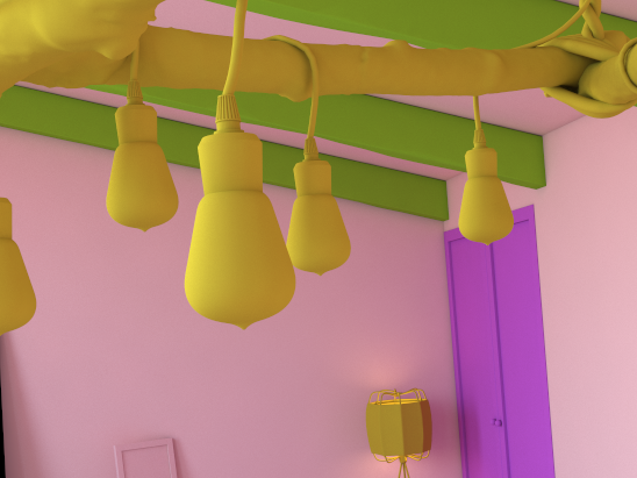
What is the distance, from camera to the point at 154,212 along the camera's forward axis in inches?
56.8

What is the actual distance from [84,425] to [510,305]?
9.74 feet

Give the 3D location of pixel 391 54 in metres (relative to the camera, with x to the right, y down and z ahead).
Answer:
(0.12, -0.30, 1.73)

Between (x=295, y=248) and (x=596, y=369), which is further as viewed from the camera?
(x=596, y=369)

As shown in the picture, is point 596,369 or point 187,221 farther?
point 187,221

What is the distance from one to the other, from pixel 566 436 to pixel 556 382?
310 mm

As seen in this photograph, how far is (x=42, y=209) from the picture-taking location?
703cm

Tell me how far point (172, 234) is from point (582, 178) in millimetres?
3047

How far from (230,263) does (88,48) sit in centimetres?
31

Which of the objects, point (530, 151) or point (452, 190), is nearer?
point (530, 151)

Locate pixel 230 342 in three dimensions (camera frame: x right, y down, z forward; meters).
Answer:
(-0.61, 0.72, 7.19)

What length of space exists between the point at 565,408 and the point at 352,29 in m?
2.79

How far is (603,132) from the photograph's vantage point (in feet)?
16.5

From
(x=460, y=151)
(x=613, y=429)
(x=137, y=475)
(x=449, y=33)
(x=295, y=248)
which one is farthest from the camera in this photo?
(x=137, y=475)

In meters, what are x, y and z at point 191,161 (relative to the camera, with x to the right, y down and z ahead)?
(-0.87, -0.53, 7.12)

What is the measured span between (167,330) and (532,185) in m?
2.77

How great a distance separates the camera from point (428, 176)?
24.3ft

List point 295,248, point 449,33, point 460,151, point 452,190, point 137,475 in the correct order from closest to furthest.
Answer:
point 295,248, point 449,33, point 460,151, point 137,475, point 452,190

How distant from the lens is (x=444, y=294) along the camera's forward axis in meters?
7.51

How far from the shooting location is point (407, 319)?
7.44 m

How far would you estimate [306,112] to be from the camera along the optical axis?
5506mm

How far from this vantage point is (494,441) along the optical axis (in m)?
6.78

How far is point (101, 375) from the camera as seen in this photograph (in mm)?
7005
